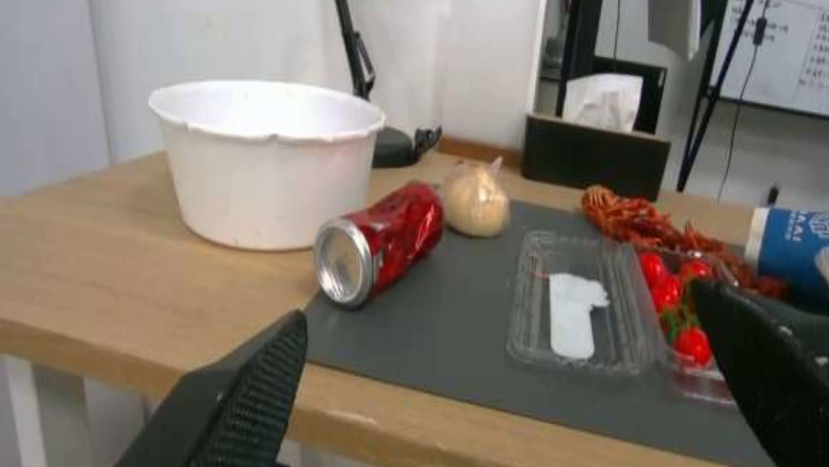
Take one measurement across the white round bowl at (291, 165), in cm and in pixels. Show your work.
Physical size ≈ 18.6 cm
Edge pixels: (170, 165), (370, 165)
Apparent size = 370 - 170 = 200 px
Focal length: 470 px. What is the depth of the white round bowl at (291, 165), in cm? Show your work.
Depth = focal length × physical size / apparent size = 470 × 18.6 / 200 = 43.7 cm
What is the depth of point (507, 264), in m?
0.490
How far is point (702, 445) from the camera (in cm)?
29.9
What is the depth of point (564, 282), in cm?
45.7
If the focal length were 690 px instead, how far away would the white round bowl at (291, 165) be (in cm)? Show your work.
Depth = focal length × physical size / apparent size = 690 × 18.6 / 200 = 64.2 cm
